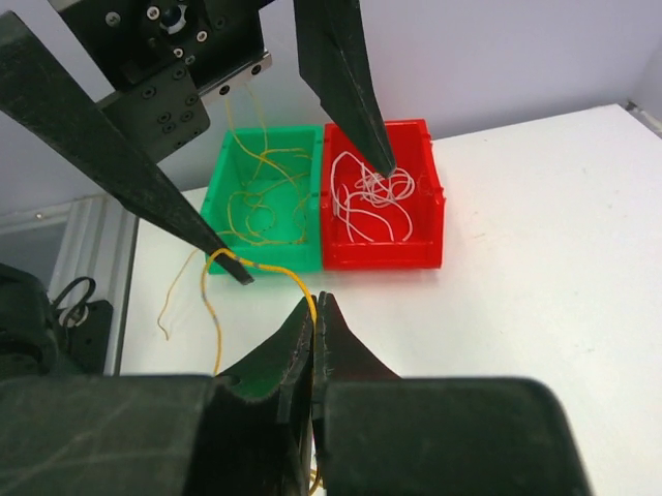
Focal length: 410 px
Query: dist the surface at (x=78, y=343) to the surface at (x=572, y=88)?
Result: 70.7 centimetres
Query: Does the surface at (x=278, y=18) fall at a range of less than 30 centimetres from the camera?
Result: No
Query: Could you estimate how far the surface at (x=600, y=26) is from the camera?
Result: 51.9 centimetres
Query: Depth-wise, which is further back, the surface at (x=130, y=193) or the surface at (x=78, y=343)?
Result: The surface at (x=78, y=343)
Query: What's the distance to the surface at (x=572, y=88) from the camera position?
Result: 58.4 centimetres
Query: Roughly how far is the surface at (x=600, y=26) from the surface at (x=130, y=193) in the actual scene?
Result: 61.9 centimetres
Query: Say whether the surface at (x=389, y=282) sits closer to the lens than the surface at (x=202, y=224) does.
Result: No
